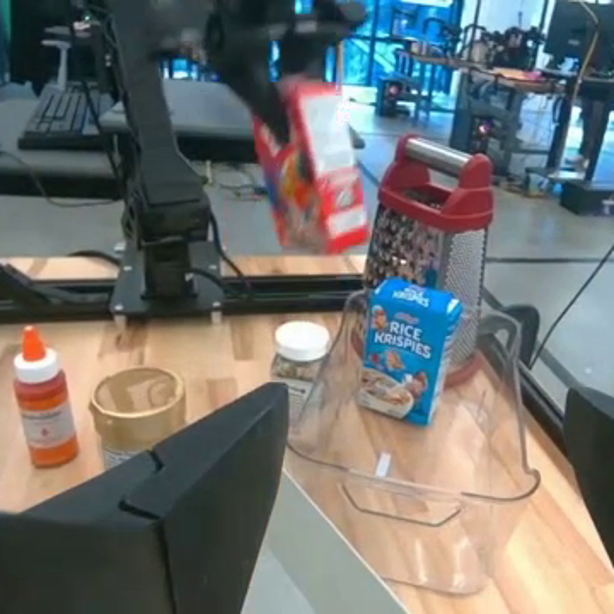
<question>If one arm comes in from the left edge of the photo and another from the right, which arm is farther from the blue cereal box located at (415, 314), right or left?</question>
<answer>left</answer>
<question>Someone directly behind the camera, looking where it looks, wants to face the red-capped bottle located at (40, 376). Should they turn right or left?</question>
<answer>left</answer>
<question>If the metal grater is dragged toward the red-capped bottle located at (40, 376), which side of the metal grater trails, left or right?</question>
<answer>right</answer>
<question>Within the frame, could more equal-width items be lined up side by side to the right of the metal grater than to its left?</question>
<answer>no</answer>
